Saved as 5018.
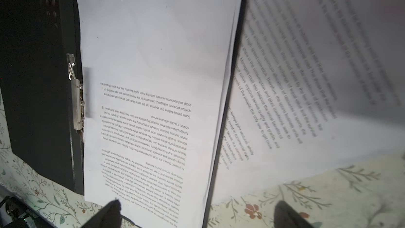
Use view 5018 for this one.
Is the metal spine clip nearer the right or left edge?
left
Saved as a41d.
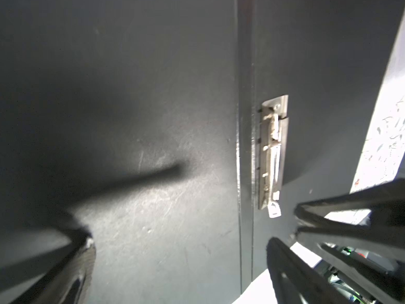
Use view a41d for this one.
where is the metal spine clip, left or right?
right
